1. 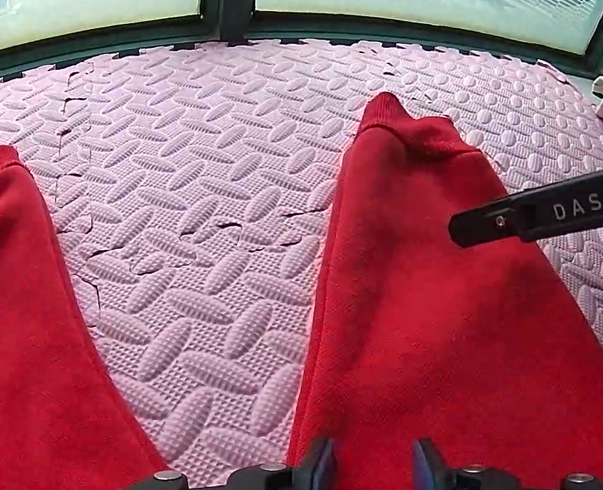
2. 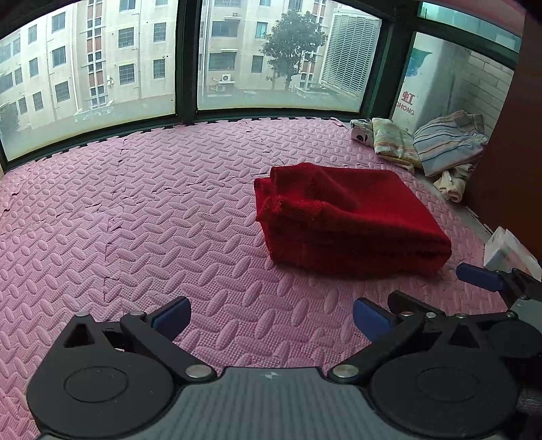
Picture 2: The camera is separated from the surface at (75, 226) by 28 cm.
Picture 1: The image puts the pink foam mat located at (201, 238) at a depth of 24 cm.
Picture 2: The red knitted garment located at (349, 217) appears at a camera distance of 25 cm.
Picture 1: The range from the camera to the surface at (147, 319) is 20 cm.
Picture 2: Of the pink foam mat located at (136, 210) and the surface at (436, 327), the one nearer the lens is the surface at (436, 327).
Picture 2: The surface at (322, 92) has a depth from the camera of 68 cm.
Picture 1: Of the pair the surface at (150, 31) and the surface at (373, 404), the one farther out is the surface at (150, 31).
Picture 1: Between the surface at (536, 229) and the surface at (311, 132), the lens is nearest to the surface at (536, 229).
